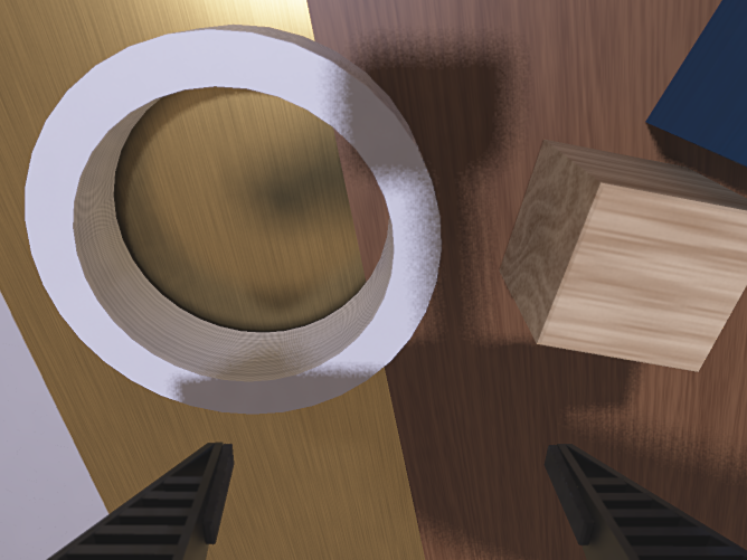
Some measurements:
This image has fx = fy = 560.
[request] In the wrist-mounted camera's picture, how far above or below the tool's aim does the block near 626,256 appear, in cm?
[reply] Looks like 3.4 cm up.
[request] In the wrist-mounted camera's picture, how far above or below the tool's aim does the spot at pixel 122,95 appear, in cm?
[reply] Looks like 6.4 cm up.
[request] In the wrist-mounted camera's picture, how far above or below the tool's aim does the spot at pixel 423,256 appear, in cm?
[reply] Looks like 2.7 cm up.
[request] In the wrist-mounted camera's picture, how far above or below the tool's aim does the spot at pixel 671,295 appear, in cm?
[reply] Looks like 2.5 cm up.
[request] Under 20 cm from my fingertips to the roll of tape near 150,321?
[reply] Yes
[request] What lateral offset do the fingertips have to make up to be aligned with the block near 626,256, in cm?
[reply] Just about 4.9 cm to the right.
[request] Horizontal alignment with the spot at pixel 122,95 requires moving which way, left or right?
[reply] Going by the photo, left.
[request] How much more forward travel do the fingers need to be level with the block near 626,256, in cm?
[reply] 2.0 cm more.
